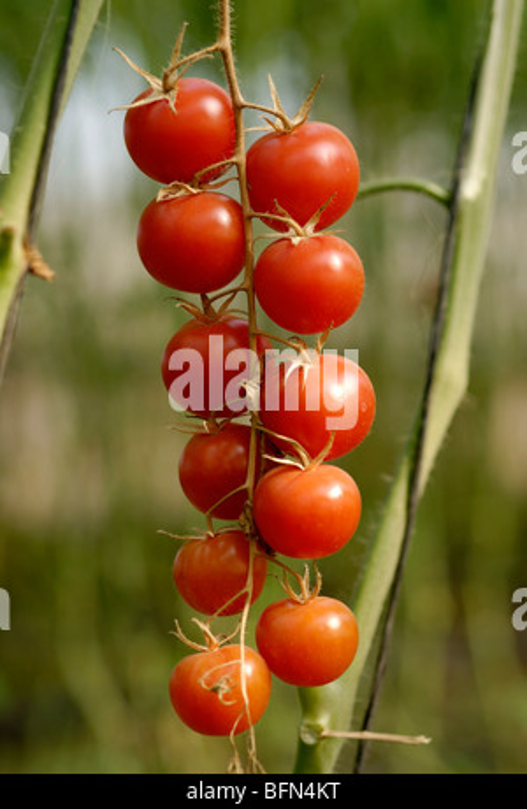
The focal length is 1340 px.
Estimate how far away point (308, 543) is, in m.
0.345
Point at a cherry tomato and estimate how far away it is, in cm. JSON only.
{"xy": [303, 174], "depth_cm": 34.2}
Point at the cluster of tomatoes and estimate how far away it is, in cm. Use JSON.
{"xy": [288, 388], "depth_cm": 34.3}
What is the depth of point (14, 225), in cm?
33.7
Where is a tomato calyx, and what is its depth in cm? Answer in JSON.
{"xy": [167, 76], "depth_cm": 34.1}
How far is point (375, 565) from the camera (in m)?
0.451
